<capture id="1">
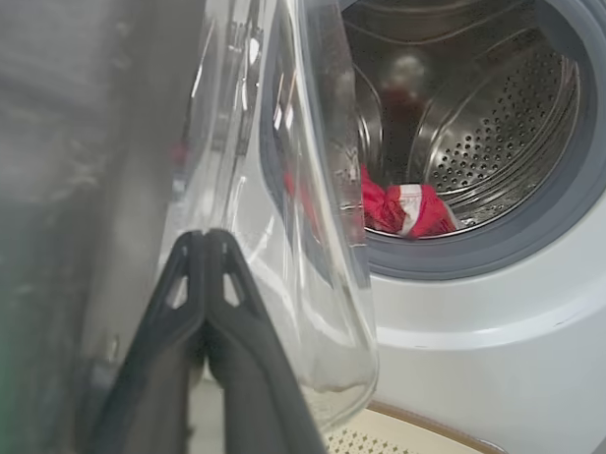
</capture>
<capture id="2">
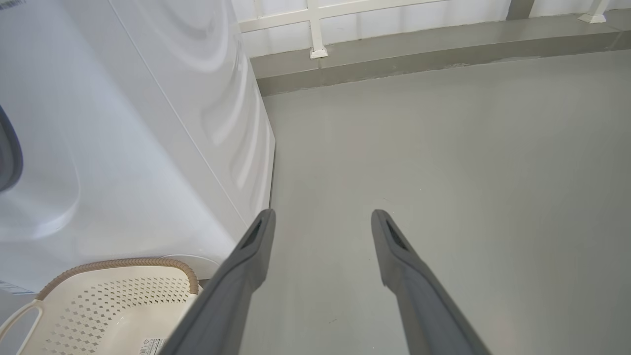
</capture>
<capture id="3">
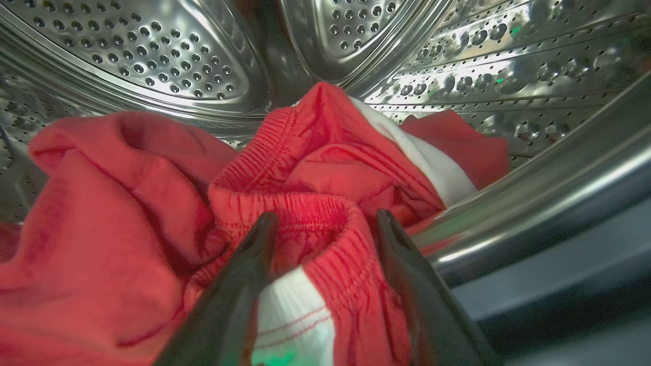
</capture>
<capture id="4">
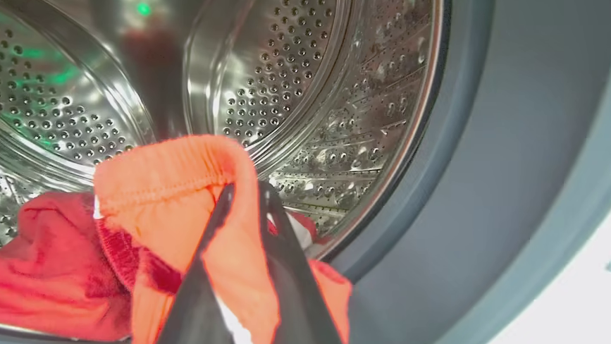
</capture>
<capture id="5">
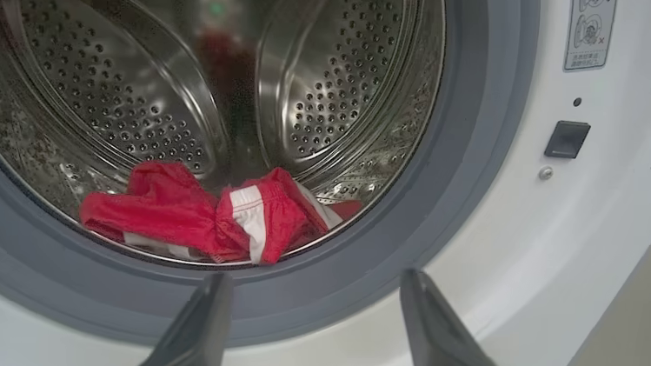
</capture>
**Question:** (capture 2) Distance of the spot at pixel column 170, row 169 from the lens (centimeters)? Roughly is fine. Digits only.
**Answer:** 26

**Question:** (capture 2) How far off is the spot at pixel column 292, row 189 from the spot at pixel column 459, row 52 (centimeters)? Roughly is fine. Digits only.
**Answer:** 90

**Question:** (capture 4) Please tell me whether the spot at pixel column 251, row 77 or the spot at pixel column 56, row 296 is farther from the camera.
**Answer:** spot at pixel column 251, row 77

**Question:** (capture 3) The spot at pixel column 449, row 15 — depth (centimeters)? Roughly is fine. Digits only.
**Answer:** 31

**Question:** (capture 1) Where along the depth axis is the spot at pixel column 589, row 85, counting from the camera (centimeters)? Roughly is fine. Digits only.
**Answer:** 48

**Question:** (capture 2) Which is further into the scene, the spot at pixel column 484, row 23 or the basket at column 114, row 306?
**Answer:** spot at pixel column 484, row 23

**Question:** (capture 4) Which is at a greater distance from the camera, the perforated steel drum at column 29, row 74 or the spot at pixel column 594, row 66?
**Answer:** perforated steel drum at column 29, row 74

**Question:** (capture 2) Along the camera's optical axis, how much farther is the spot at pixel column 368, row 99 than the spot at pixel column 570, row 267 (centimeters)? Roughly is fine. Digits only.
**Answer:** 49

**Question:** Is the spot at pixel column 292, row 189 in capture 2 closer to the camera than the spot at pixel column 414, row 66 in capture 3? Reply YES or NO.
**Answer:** NO

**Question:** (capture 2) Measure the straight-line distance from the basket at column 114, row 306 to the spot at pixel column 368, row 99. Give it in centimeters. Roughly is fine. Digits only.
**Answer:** 96

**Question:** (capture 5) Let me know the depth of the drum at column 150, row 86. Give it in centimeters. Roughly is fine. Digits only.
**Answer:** 56

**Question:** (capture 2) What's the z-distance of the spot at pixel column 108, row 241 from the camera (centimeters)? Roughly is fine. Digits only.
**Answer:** 36

